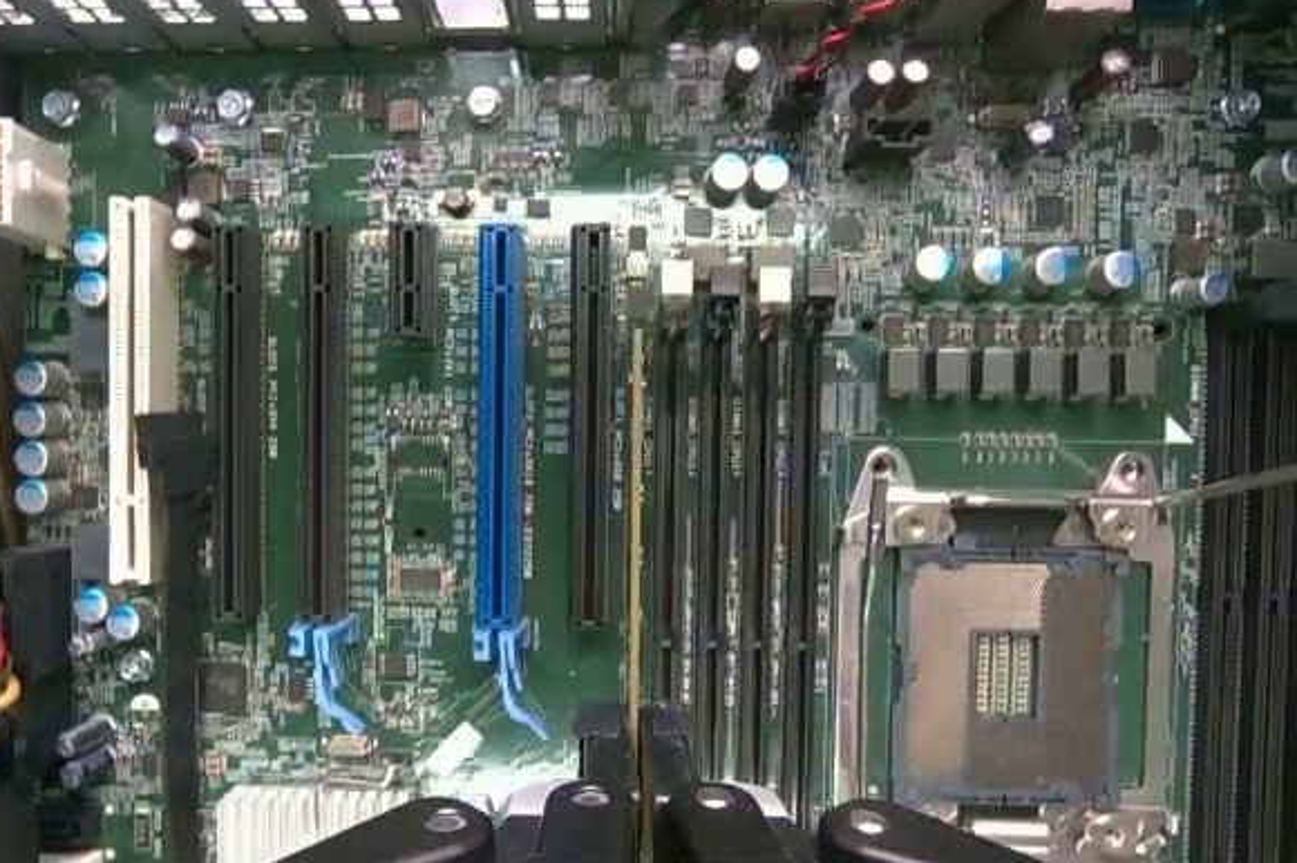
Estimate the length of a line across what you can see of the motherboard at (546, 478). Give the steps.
Physical size: about 26.8 cm
Opposite edges: (28, 492), (1197, 462)
Size in pixels = sqrt((1197 - 28)^2 + (492 - 462)^2) = 1169 px
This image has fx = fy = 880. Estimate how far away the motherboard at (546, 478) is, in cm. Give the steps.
Distance = focal length * physical size / size in pixels = 880 * 26.8 / 1169 = 20.2 cm
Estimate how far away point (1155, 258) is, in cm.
19.8
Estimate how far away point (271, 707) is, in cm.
20.9
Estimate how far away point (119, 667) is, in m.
0.208
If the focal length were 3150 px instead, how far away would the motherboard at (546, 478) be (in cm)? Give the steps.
Distance = focal length * physical size / size in pixels = 3150 * 26.8 / 1169 = 72.2 cm
